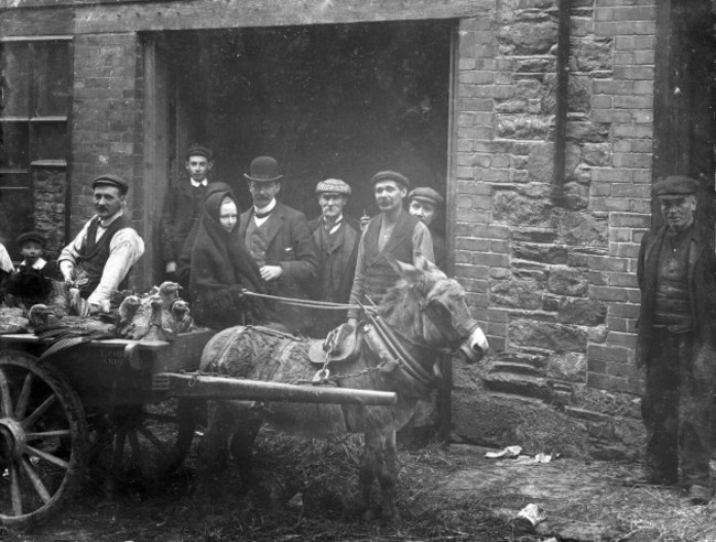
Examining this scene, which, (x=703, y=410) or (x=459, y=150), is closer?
(x=703, y=410)

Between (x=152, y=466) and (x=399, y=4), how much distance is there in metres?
4.30

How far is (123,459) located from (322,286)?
2.40 meters

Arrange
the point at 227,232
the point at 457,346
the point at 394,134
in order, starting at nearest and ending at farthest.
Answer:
the point at 457,346 < the point at 227,232 < the point at 394,134

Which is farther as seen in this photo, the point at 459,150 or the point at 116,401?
the point at 459,150

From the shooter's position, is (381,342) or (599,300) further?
(599,300)

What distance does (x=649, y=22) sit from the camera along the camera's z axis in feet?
23.0

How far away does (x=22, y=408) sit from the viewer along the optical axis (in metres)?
6.02

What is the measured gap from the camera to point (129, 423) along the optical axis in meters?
6.52

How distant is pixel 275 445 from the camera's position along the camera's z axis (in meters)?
7.53

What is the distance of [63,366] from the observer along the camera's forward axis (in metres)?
5.98

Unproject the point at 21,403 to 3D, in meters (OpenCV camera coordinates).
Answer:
(-2.19, 0.86, 6.01)

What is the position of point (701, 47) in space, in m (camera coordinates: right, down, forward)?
(2.55, -1.66, 6.86)

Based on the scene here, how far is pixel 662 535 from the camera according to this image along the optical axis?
18.9ft

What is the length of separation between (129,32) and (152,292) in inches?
147

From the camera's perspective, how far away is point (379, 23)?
27.1 feet

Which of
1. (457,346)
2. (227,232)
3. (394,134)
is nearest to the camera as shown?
(457,346)

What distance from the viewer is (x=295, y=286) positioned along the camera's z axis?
811 cm

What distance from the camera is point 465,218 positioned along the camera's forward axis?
307 inches

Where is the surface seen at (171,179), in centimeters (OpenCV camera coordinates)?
(-192, -95, 952)

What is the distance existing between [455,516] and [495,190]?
2810 millimetres

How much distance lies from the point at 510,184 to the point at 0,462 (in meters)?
4.37

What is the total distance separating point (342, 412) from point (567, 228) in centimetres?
264
